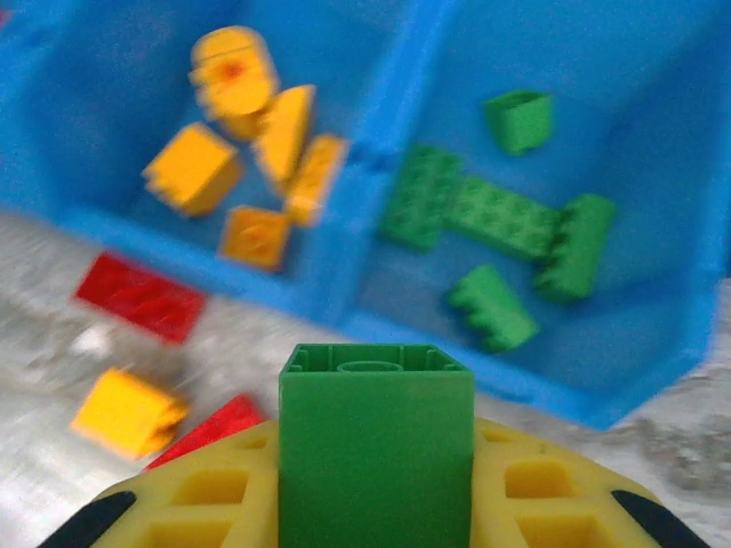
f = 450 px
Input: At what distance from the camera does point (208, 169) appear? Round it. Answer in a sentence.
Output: That's 26 cm.
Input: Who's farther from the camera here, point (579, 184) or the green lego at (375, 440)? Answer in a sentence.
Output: That would be point (579, 184).
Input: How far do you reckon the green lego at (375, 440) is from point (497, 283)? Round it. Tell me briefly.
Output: Estimated: 20 cm.
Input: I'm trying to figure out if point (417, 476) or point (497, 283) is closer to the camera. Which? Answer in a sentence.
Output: That's point (417, 476).
